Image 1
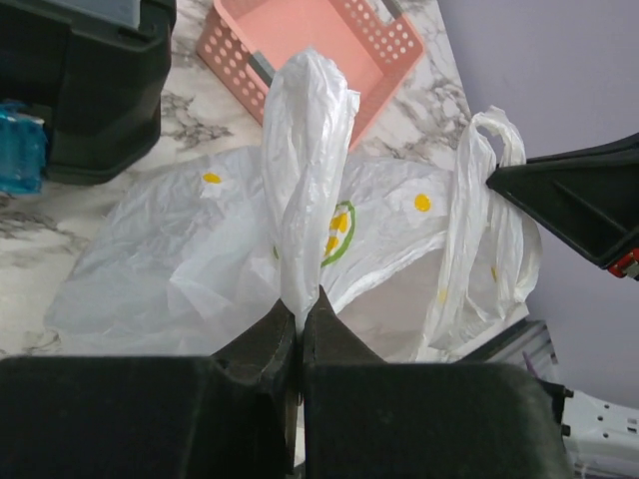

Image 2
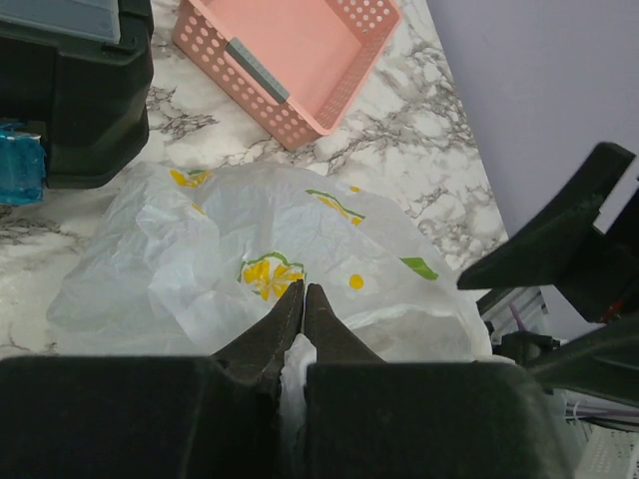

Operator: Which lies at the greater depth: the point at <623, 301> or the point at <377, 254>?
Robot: point at <377, 254>
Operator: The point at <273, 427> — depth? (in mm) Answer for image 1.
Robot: 60
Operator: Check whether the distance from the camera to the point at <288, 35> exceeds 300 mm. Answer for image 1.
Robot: yes
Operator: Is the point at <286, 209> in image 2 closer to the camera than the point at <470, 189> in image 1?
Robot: no
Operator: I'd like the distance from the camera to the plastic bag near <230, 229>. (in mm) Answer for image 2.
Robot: 289
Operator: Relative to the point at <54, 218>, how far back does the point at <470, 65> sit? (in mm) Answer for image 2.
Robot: 449
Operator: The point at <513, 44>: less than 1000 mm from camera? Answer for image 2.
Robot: yes
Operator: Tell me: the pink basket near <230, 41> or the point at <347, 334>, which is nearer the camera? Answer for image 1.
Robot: point at <347, 334>
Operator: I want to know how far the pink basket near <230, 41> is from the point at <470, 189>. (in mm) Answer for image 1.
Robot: 300
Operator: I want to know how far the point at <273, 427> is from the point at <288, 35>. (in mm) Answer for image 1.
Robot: 573
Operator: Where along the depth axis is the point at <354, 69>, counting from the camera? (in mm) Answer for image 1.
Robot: 605
